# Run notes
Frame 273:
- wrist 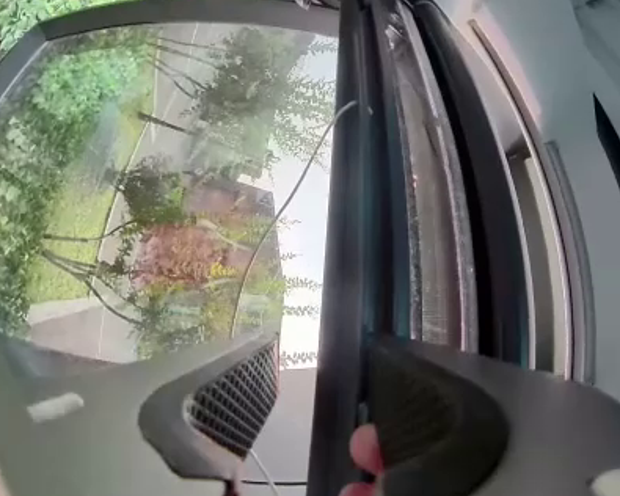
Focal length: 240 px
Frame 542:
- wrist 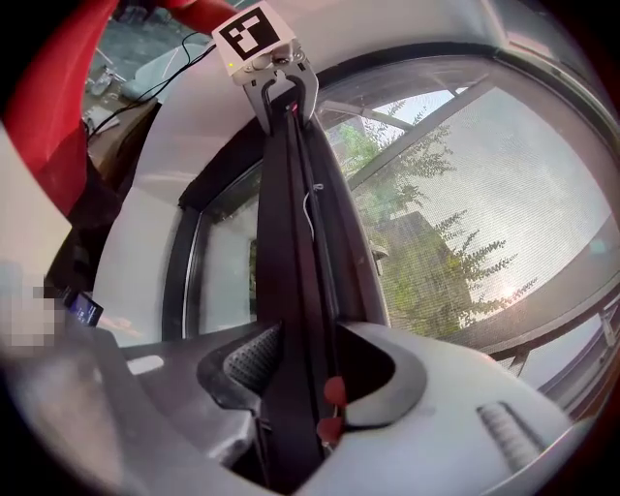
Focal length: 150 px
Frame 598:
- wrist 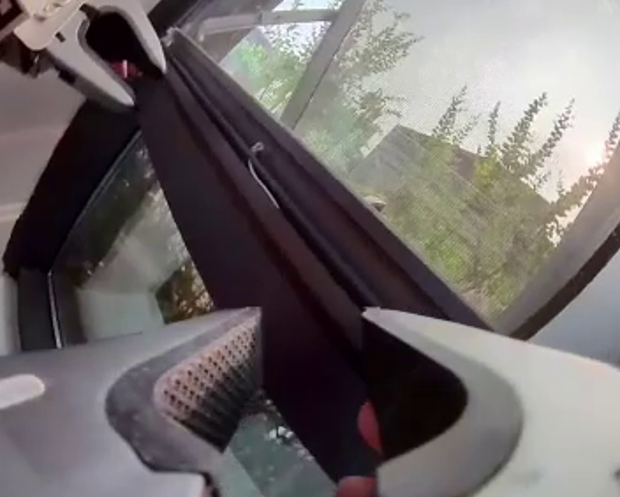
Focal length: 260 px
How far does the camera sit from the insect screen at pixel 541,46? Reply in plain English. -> Roughly 11.0 inches.
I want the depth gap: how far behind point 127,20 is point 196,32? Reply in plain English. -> 6.9 inches farther.
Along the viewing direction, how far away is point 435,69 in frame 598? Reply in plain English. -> That's 15.8 inches.
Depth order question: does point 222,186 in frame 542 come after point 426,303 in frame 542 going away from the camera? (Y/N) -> Y
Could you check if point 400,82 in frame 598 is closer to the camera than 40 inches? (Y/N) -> Y
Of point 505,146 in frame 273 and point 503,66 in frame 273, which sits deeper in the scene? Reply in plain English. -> Point 505,146 in frame 273 is the more distant one.
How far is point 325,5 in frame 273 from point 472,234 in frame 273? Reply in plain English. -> Estimated: 16.8 inches.
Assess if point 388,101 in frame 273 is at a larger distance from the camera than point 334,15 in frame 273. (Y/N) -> N
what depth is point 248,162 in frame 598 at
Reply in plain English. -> I'd say 7.6 inches.
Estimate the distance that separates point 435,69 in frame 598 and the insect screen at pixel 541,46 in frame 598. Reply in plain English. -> About 7.7 inches apart.
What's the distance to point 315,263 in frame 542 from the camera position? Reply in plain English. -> About 4.6 inches.
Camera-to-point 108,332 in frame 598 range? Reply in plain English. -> Maybe 26.1 inches.
